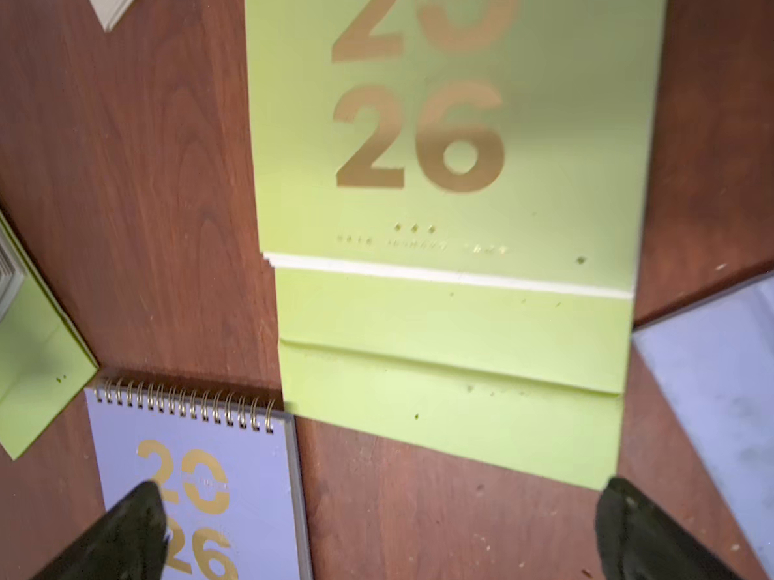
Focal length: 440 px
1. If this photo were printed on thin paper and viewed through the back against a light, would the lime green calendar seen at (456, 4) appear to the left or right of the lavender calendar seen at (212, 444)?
left
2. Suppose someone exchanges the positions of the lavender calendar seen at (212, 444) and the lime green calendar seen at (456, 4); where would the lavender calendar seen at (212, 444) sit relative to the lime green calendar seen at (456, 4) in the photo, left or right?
right
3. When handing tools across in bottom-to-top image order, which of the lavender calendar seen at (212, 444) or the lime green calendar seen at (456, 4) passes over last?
the lime green calendar
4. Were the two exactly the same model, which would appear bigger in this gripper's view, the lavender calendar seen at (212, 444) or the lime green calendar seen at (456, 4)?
the lime green calendar
